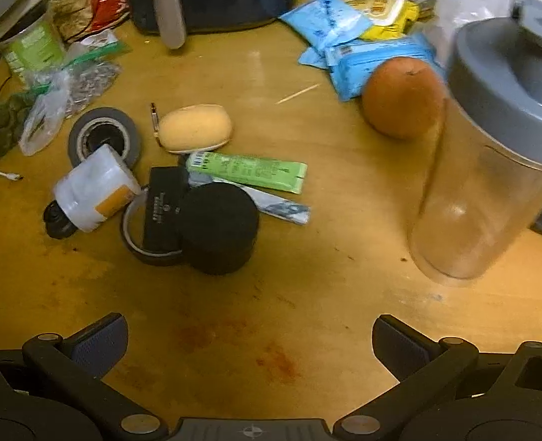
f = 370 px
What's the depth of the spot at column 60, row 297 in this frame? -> About 28.4 cm.
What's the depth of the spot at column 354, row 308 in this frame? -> About 26.1 cm.
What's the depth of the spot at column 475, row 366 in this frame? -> About 7.9 cm.
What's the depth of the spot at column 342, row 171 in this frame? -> About 33.1 cm.
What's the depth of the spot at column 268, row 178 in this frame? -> About 31.3 cm.
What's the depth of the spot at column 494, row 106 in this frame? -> About 13.1 cm.
